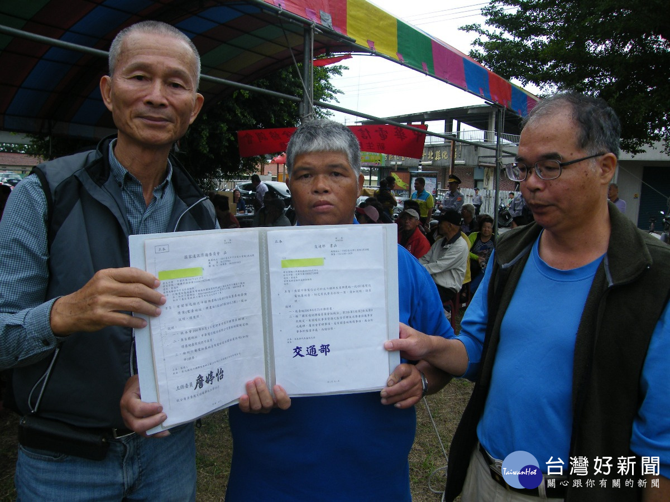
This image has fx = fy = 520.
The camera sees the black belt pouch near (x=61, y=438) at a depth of 86 centimetres.
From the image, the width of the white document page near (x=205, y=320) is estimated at 17 centimetres.
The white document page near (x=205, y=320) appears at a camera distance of 80 centimetres.
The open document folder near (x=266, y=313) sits 87 centimetres from the camera.
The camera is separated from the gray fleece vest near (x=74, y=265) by 86 centimetres.
